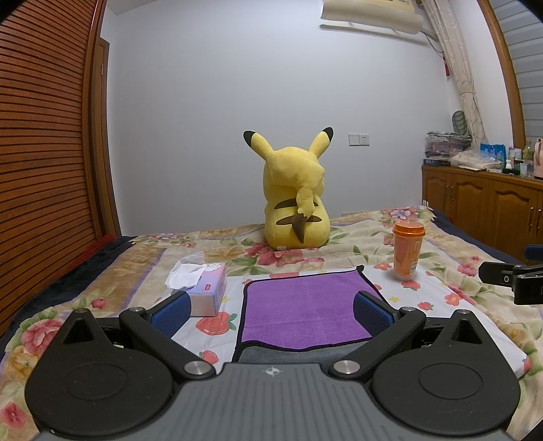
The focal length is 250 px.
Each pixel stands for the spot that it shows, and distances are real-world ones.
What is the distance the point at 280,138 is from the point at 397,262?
145.7 cm

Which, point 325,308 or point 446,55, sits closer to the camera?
point 325,308

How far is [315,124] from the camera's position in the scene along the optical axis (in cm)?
175.9

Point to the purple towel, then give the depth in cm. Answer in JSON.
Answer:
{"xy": [304, 306], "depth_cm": 50.1}

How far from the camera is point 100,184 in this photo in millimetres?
846

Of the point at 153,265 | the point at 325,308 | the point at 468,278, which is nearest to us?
the point at 325,308

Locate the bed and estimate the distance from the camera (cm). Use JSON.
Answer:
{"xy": [356, 237], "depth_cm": 95.0}

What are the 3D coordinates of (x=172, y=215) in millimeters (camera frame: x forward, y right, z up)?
(1873, -804, 149)

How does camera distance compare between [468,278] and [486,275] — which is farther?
[468,278]

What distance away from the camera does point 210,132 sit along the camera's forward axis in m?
1.720

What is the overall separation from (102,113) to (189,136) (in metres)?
0.804

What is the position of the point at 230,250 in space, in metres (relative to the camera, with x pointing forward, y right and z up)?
(0.948, -0.168, -0.059)

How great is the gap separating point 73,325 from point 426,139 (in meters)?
2.341

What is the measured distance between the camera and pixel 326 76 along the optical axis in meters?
1.652

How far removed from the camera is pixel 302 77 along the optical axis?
164.9cm

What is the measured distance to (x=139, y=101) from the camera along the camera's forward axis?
5.218 feet

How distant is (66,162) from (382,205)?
2.106 m

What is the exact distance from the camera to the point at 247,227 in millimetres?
1153

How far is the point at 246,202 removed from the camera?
1.884 meters
